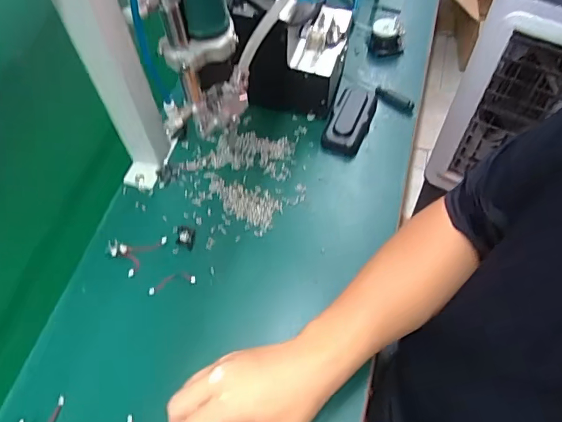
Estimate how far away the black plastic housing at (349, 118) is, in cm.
63.0
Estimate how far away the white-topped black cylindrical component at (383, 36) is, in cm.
70.5
